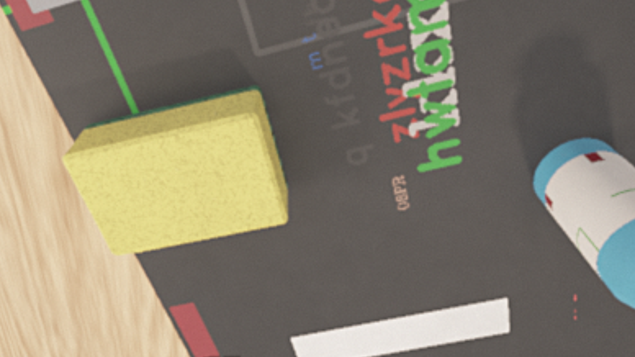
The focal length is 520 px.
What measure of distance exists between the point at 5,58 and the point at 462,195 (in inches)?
9.81

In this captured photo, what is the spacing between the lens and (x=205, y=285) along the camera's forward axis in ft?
1.062

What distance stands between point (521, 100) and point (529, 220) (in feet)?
0.251

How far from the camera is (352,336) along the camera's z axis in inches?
13.88

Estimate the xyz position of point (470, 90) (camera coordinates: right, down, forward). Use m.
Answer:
(0.076, -0.043, 0.268)

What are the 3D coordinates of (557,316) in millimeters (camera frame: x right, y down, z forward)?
(157, 91, 351)

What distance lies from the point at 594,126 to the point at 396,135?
0.334 feet

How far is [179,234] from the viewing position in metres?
0.258

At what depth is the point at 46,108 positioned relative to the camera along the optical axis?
0.259 meters

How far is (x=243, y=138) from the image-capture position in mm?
233

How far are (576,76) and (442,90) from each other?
0.065m

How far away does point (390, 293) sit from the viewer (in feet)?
1.097

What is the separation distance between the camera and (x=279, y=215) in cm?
25.5

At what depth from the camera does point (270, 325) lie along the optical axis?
34.4 centimetres
